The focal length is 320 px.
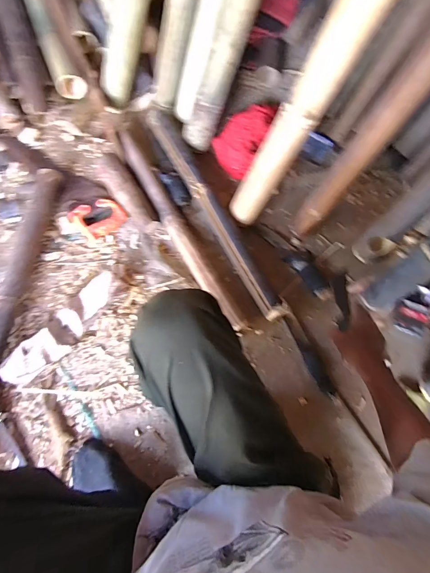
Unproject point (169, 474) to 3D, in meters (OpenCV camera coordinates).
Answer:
(-0.095, 0.394, 0.672)

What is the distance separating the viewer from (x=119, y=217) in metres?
0.861

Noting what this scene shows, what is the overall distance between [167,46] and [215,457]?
3.108 ft

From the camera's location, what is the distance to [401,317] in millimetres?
756

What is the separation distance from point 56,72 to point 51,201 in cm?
35.8

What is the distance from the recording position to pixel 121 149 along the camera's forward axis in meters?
0.896

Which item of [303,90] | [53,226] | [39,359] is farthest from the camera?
[53,226]

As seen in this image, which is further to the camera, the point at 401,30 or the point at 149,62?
the point at 149,62

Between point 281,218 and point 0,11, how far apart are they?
1.006m

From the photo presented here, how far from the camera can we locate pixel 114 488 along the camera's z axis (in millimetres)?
641

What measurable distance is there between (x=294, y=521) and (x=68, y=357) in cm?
64.7

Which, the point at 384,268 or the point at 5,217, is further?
the point at 5,217

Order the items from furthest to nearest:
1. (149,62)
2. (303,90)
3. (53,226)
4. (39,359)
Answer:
(149,62), (53,226), (39,359), (303,90)

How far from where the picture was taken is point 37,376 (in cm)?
75.1

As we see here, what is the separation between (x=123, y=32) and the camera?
78.5cm

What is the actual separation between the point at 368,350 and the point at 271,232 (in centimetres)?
39.0

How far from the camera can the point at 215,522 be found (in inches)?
13.61

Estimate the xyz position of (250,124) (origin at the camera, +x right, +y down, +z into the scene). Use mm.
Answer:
(97, -438, 882)

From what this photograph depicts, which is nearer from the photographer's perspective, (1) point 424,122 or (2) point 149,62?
(1) point 424,122

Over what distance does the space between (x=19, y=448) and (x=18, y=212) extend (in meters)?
0.609

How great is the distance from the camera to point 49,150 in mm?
957

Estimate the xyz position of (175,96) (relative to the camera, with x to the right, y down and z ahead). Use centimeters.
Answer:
(-11.1, -52.8, 90.6)

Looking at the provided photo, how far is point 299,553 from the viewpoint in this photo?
0.234m
